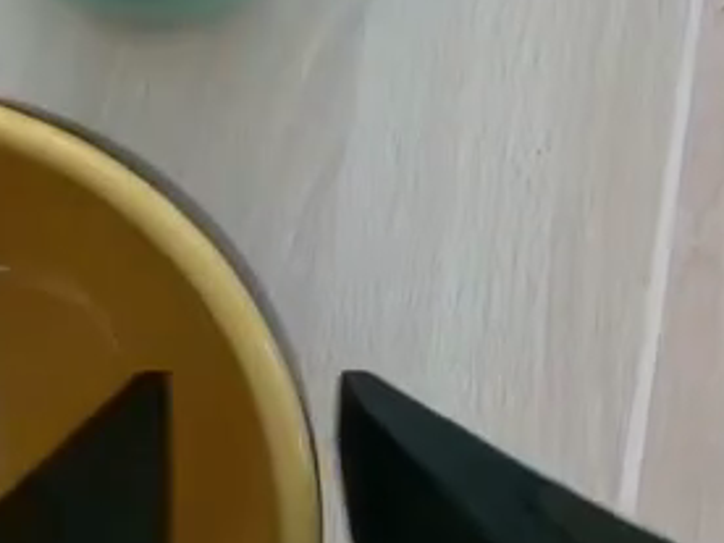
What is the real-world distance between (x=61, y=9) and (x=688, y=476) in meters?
0.316

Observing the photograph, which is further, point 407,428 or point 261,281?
point 261,281

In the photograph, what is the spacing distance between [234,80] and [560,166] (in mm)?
78

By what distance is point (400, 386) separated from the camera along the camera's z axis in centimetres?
19.6

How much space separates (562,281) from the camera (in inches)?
8.24

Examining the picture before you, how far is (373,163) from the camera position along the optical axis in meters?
0.197

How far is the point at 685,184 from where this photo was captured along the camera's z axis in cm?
39.0

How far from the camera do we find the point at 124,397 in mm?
93

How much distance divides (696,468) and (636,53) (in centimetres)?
22.3

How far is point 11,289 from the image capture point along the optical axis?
14.0 centimetres

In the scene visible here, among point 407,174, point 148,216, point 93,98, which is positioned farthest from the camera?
point 407,174

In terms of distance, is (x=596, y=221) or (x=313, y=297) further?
(x=596, y=221)

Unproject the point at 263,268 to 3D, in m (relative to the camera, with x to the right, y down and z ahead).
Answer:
(-0.022, -0.001, 0.188)

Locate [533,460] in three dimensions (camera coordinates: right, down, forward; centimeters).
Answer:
(3.7, 4.3, 20.5)

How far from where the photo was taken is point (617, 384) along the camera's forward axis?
0.212 metres

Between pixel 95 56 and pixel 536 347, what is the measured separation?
0.392 ft

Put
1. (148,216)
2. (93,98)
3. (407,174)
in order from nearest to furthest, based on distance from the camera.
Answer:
(148,216) < (93,98) < (407,174)

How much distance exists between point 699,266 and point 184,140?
271mm

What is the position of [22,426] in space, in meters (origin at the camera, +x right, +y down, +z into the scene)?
(-0.060, 0.028, 0.142)

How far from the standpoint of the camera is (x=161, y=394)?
0.095 m

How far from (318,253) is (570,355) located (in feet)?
0.207

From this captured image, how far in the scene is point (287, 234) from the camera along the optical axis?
19.0 cm

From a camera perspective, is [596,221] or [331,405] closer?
[331,405]
